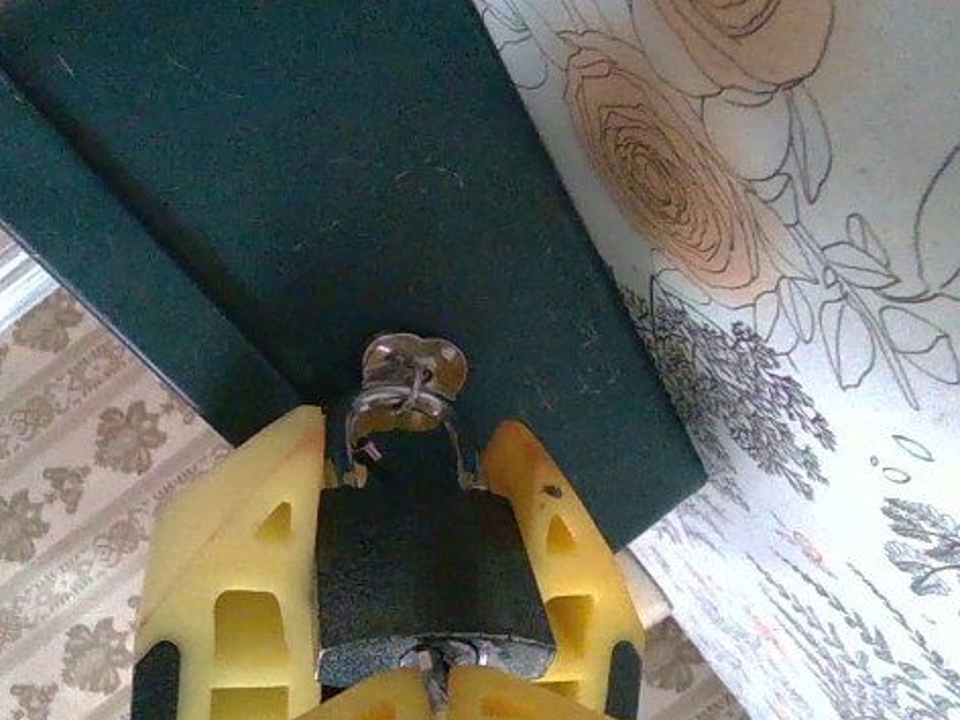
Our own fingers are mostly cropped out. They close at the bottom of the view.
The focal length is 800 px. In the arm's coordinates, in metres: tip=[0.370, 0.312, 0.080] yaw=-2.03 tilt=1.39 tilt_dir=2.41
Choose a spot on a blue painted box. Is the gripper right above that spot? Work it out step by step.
Blue painted box: pixel (281, 167)
Spot straight below the gripper: (895, 399)
Error right in the image ≈ -0.070 m
Error up in the image ≈ -0.037 m, ignoring height (the point only appears above the landing spot because of the viewpoint)
Image right, in the arm's axes = (cos(yaw), sin(yaw)) = (cos(-2.03), sin(-2.03)) = (-0.443, -0.896)
Image up, in the arm's axes = (-sin(yaw), cos(yaw)) = (0.896, -0.443)
Move = error right × image right + error up × image up = -0.070 × (-0.443, -0.896) + (-0.037) × (0.896, -0.443) = (-0.002, 0.079) m
Target = tip + move = (0.370, 0.312) + (-0.002, 0.079) = (0.368, 0.391) m
Distance to move = √((-0.002)² + 0.079²) = 0.079 m
Lined up (within 0.02 m)? 0.079 ≥ 0.02, so no
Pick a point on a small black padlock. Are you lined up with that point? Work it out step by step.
Small black padlock: pixel (422, 572)
Spot straight below the gripper: (895, 399)
Error right in the image ≈ -0.011 m
Error up in the image ≈ -0.016 m
Image right, in the arm's axes = (cos(yaw), sin(yaw)) = (cos(-2.03), sin(-2.03)) = (-0.443, -0.896)
Image up, in the arm's axes = (-sin(yaw), cos(yaw)) = (0.896, -0.443)
Move = error right × image right + error up × image up = -0.011 × (-0.443, -0.896) + (-0.016) × (0.896, -0.443) = (-0.009, 0.017) m
Target = tip + move = (0.370, 0.312) + (-0.009, 0.017) = (0.361, 0.329) m
Distance to move = √((-0.009)² + 0.017²) = 0.019 m
Lined up (within 0.02 m)? 0.019 < 0.02, so yes
